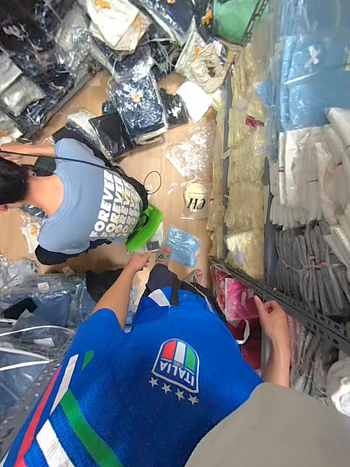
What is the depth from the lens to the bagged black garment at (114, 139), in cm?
129.8
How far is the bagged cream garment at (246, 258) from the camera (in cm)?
82.8
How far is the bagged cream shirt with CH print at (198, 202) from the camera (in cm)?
141.1
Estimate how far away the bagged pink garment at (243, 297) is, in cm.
99.3
